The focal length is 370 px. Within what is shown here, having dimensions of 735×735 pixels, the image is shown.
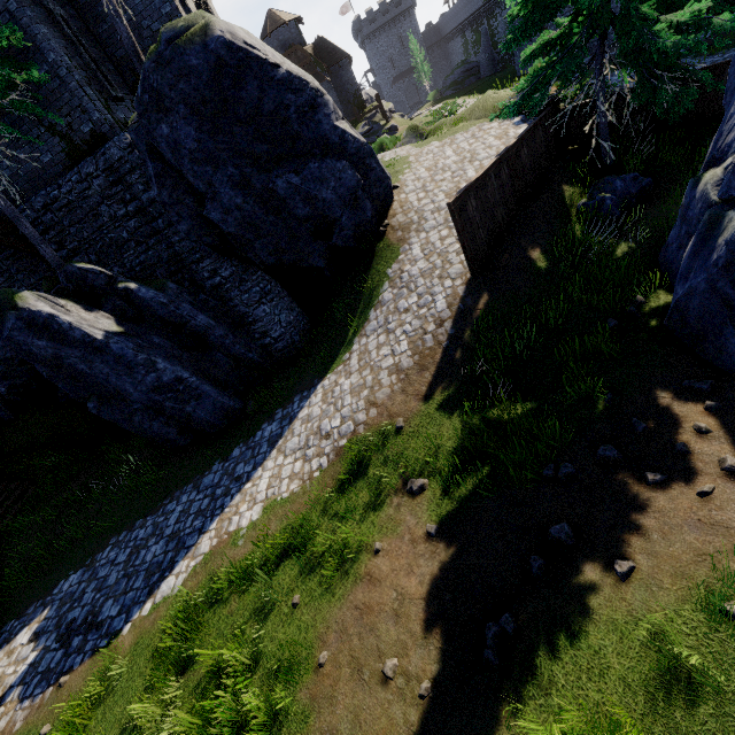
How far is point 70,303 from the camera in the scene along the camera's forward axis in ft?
33.2

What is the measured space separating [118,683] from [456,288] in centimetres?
1065

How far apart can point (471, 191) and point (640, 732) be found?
9.44 meters

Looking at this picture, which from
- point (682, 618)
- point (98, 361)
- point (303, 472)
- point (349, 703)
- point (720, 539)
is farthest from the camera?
point (98, 361)

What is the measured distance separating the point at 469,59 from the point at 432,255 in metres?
65.8

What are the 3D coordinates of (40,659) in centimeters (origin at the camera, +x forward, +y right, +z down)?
(789, -702, 628)

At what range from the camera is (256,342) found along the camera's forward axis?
13359 mm

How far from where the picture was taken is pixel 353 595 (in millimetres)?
5867

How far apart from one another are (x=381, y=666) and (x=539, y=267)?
8829mm

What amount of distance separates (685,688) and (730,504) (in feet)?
7.02

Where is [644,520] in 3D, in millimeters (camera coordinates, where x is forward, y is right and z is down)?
(4730, 3570, 1973)

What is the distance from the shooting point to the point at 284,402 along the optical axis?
11.3m

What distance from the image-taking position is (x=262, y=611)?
20.9 ft

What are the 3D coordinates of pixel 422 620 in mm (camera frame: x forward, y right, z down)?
(5156, 765, 3553)

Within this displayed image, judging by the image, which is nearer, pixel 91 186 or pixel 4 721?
pixel 4 721

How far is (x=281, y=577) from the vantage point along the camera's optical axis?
265 inches

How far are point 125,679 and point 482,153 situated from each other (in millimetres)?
17356

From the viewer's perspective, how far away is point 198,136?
9172 mm

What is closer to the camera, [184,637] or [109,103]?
[184,637]

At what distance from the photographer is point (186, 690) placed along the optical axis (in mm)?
5930

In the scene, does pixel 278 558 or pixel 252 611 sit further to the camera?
pixel 278 558

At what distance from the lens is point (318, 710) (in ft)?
16.1

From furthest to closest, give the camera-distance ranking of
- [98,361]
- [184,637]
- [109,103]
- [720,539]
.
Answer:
[109,103], [98,361], [184,637], [720,539]
